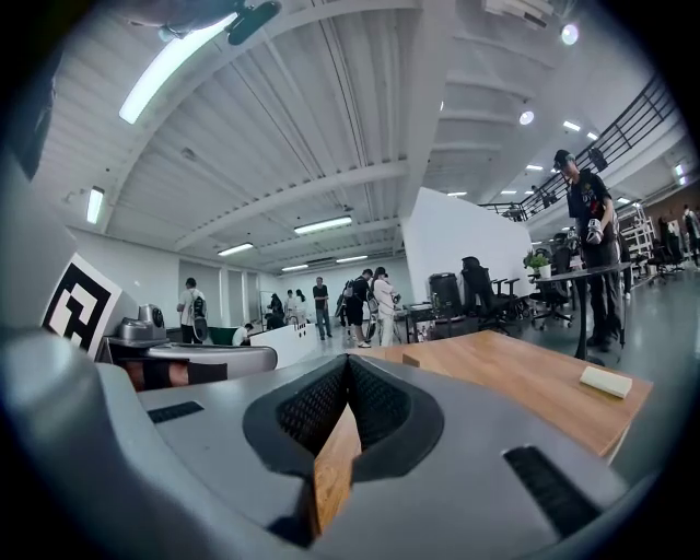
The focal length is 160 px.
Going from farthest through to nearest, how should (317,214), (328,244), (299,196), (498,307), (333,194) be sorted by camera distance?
(328,244)
(317,214)
(333,194)
(299,196)
(498,307)

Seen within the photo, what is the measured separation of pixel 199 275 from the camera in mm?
3898

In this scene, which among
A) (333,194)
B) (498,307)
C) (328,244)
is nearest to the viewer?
(498,307)

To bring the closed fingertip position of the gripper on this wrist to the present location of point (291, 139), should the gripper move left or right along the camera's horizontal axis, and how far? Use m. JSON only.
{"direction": "left", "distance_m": 0.649}

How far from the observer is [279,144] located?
1.475 meters

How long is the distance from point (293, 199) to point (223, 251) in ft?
8.532

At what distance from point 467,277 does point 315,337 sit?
3.173 metres

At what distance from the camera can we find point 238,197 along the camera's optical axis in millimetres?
2167

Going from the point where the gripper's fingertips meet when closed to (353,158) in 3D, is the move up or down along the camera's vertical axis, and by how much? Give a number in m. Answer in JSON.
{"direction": "up", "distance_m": 1.580}

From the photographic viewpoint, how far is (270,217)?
295.8 cm

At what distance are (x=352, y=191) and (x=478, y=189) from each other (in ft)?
22.375

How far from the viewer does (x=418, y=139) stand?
144.0 cm

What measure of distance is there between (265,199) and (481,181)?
8.033 meters

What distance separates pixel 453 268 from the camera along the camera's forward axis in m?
3.304

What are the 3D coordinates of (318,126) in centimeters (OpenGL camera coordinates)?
(-34.3, 156.0, -135.4)

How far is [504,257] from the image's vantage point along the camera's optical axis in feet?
10.709

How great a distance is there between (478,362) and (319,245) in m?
4.705

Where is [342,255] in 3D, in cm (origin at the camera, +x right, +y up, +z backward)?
(-27.4, 63.7, -508.0)

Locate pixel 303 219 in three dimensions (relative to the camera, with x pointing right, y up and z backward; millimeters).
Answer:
(-1012, 1190, -3293)

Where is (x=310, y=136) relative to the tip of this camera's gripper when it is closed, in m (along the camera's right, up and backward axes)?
(-0.445, 1.572, -1.342)

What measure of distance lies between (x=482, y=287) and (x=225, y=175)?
3.582 m

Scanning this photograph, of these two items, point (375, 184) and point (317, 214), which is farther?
point (317, 214)

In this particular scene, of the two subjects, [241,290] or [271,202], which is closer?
[271,202]

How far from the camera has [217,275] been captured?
4.467 meters

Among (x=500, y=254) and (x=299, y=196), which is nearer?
(x=299, y=196)

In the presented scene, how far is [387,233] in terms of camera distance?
15.335 ft

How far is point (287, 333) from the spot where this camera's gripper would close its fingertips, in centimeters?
323.9
